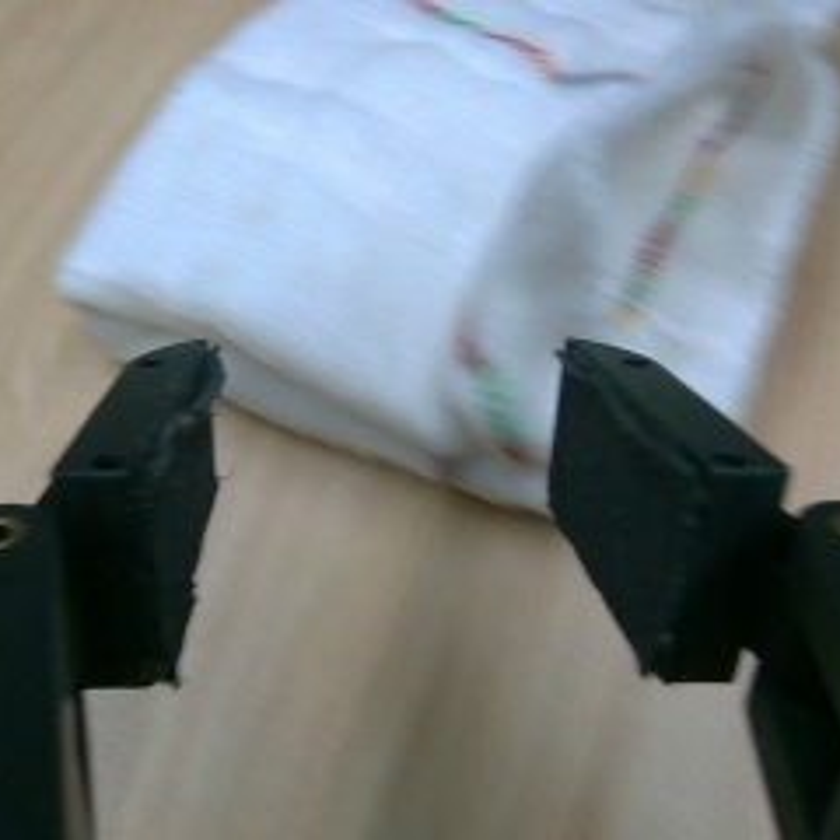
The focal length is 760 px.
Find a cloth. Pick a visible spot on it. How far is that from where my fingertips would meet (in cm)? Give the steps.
Where the fingertips would meet: pixel (405, 463), depth: about 11.2 cm
Cloth: pixel (432, 183), depth: about 15.4 cm
Forward = object depth - fingertip depth = 15.4 - 11.2 = 4.2 cm
Right of the fingertips: about 1.0 cm
Down from the fingertips: about -5.4 cm
Total distance = sqrt(forward^2 + right^2 + down^2) = sqrt(4.2^2 + 1.0^2 + (-5.4)^2) = 6.9 cm
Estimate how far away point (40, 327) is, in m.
0.188
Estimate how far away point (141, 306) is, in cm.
15.1
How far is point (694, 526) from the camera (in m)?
0.075
